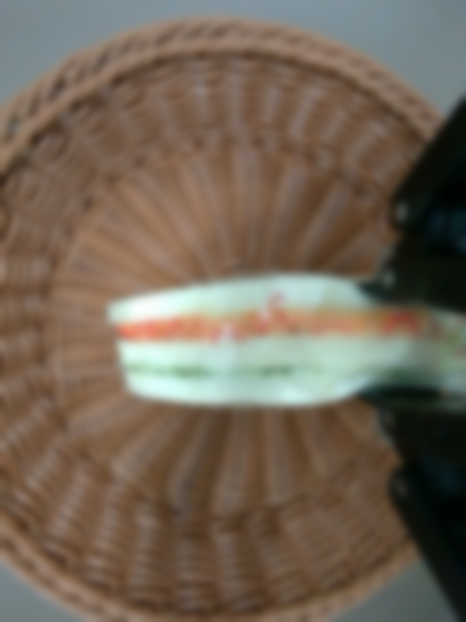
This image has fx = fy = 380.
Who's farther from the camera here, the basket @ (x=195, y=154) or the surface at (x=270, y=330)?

The basket @ (x=195, y=154) lies farther out.

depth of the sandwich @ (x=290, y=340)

Close to 13.6 centimeters.

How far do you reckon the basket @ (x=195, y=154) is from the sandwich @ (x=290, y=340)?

About 12.9 centimeters.

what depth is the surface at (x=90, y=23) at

It's 21.0 centimeters away.

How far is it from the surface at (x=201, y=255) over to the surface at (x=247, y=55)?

approx 9.8 centimeters

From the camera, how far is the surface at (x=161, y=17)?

The surface at (x=161, y=17) sits about 21.8 centimeters away.

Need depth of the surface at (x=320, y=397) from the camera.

13.7 centimeters from the camera.

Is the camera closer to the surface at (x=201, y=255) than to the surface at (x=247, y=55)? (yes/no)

No

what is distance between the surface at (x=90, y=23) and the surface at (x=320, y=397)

Close to 23.4 centimeters.

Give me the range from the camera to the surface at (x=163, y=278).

20.9 centimeters.

